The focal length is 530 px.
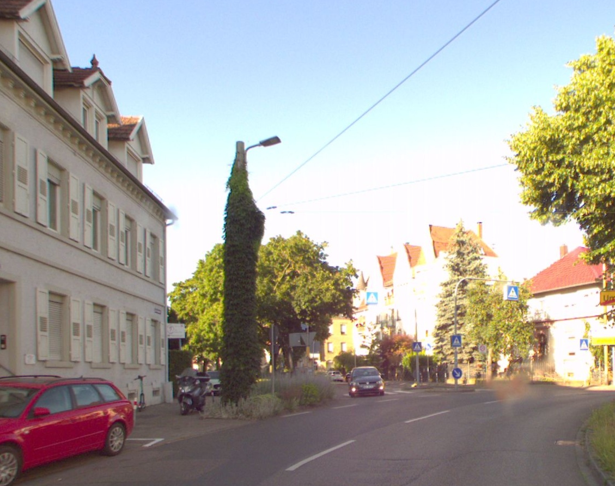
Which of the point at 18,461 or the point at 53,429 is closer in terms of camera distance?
the point at 18,461

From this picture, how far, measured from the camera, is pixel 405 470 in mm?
6600

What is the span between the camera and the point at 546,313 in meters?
40.3

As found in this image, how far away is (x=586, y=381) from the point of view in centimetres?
3132

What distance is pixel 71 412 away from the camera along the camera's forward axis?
8.84 m

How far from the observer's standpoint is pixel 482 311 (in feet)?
125

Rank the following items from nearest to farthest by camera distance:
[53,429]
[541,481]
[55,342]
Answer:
[541,481] → [53,429] → [55,342]

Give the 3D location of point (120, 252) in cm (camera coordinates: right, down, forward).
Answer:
(-651, 49, 2041)

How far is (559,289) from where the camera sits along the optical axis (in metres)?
39.5

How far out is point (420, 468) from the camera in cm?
656

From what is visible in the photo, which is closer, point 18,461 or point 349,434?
point 18,461

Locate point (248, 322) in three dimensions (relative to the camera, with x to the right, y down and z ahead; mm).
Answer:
(-1714, 2440, 16473)

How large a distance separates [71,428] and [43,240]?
799cm

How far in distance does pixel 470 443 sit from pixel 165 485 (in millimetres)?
5132

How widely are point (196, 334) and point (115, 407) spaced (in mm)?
50195

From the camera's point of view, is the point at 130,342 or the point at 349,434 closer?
the point at 349,434

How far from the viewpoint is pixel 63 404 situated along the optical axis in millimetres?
9024

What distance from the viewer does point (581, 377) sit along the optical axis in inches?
1422

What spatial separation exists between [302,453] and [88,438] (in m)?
3.81

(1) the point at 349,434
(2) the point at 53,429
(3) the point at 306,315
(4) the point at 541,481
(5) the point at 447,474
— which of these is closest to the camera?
(4) the point at 541,481

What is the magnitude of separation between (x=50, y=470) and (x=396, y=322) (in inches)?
2670

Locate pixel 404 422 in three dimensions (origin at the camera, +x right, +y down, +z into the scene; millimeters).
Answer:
(2295, 4115, 11734)

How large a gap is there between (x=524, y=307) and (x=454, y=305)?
865 centimetres
